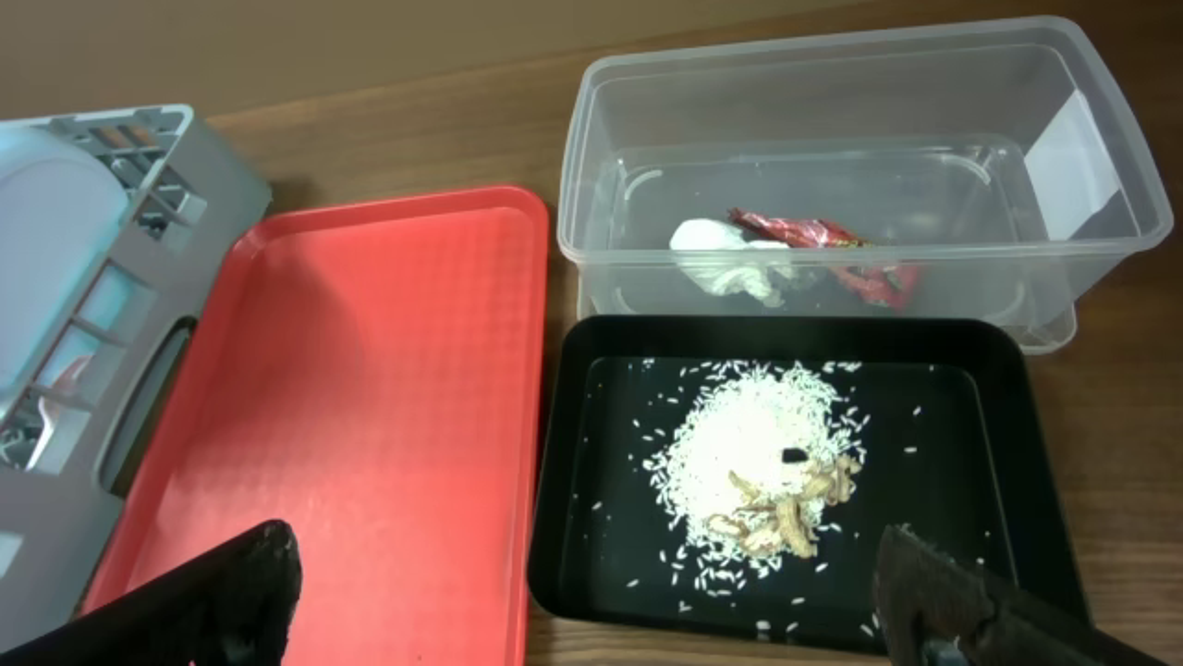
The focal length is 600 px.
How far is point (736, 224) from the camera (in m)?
0.436
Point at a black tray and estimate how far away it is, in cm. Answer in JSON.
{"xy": [967, 489], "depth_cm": 33.9}
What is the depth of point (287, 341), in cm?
48.6
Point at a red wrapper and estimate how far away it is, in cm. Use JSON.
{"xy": [884, 285], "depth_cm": 34.2}
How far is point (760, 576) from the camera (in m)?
0.336
